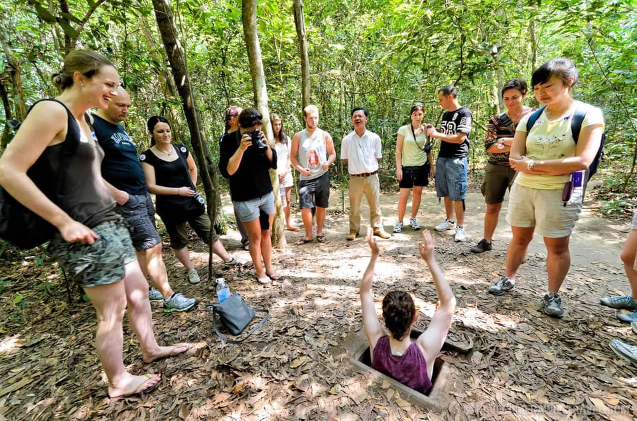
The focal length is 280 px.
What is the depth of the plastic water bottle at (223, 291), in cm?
296.6
